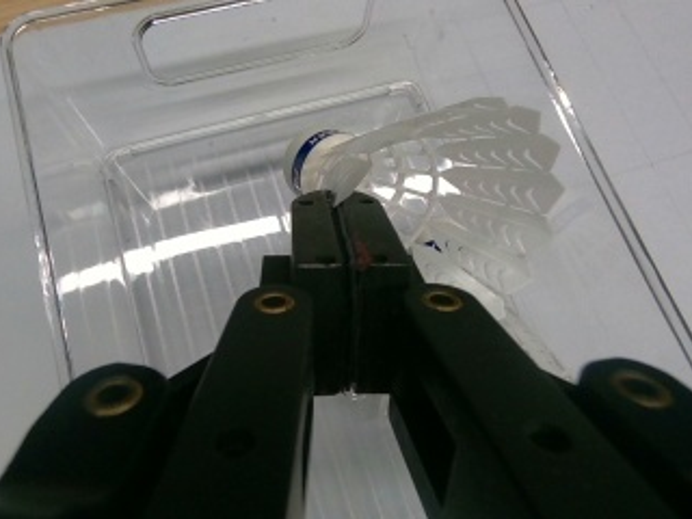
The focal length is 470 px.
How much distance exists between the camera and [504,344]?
0.071 meters

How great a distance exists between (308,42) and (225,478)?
228 mm

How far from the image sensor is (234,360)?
6.5 centimetres

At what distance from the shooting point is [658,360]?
209 mm

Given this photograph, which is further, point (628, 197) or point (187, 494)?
point (628, 197)

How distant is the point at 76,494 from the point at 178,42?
0.747 ft

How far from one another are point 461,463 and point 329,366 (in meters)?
0.035

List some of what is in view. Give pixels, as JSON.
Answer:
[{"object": "clear plastic tray", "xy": [176, 217]}, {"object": "white shuttlecock", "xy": [470, 163]}]

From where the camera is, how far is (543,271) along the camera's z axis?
0.703 feet

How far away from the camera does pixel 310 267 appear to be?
8.7cm

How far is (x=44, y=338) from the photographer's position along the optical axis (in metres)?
0.177

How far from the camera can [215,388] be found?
6.0cm

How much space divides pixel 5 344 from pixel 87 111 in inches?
4.26

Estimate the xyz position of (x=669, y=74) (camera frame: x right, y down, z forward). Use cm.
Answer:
(16.6, -9.6, 25.5)

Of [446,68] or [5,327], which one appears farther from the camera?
[446,68]

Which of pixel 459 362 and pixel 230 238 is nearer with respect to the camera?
pixel 459 362

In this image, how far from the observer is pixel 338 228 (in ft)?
0.346

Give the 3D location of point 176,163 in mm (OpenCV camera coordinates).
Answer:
(-76, -43, 205)
